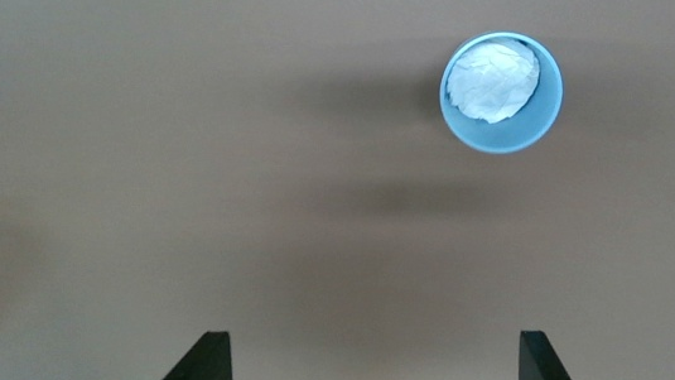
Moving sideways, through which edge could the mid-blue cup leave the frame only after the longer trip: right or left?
Left.
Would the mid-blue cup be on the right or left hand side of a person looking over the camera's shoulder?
Right.
